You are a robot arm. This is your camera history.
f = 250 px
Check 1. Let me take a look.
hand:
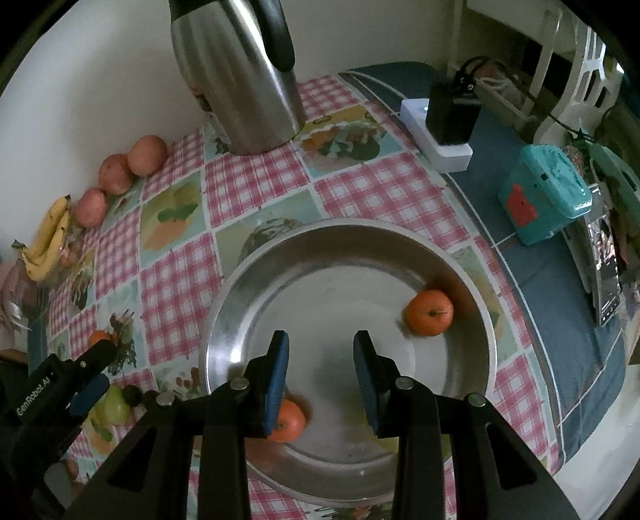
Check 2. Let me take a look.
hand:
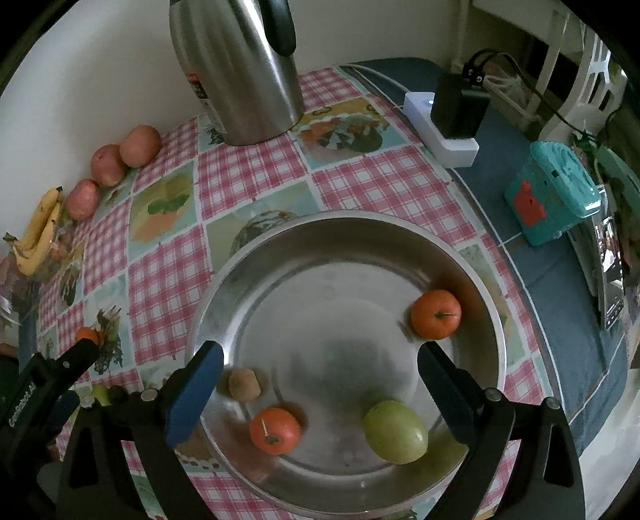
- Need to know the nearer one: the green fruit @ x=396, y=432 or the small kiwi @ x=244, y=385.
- The closer one is the green fruit.
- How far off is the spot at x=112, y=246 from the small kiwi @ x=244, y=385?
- 27.9cm or so.
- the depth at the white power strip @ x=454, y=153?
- Estimated at 20.0cm.
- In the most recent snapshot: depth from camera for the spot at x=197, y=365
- Depth: 8.3cm.
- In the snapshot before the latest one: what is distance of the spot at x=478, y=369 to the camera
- About 14.9cm from the camera.
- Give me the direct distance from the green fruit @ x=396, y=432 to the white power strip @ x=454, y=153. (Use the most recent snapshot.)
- Close to 25.1cm.
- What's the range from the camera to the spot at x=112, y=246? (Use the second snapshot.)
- Approximately 25.2cm.
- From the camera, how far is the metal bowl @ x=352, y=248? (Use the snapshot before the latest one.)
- Approximately 20.7cm.
